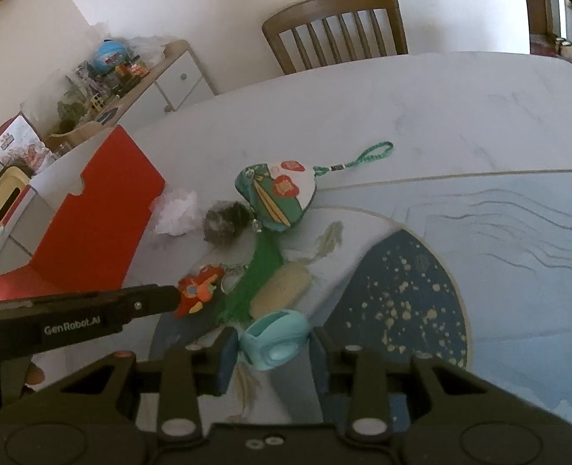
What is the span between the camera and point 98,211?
0.982ft

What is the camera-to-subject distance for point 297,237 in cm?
26.7

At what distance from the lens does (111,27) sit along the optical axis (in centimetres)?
98.1

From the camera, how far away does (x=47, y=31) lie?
0.772 meters

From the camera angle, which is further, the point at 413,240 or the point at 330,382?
the point at 413,240

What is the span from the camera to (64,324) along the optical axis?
122mm

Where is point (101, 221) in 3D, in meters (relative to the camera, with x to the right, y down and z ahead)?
(-0.194, -0.015, 0.302)

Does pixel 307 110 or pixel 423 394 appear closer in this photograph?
pixel 423 394

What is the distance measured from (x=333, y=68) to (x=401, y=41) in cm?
61.2

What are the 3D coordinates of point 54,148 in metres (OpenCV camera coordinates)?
(-0.631, -0.246, 0.704)

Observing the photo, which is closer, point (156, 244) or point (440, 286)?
point (440, 286)

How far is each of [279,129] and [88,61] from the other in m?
1.092

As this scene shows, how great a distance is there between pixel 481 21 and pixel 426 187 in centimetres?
106.7

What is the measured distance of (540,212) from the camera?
19.5cm

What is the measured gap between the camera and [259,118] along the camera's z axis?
429mm

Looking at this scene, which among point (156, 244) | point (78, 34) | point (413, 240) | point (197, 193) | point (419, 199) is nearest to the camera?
point (413, 240)

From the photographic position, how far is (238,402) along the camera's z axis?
19.2cm

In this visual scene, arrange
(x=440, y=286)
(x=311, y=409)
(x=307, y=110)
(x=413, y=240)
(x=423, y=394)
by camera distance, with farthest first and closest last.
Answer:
(x=307, y=110)
(x=413, y=240)
(x=440, y=286)
(x=311, y=409)
(x=423, y=394)

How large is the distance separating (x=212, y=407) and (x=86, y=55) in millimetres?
1351

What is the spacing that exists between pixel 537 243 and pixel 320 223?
17.6cm

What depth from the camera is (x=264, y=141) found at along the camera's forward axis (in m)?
0.385

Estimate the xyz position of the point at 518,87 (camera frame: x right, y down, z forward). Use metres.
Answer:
(0.287, -0.186, 0.293)

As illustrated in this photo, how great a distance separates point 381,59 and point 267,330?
1.515ft
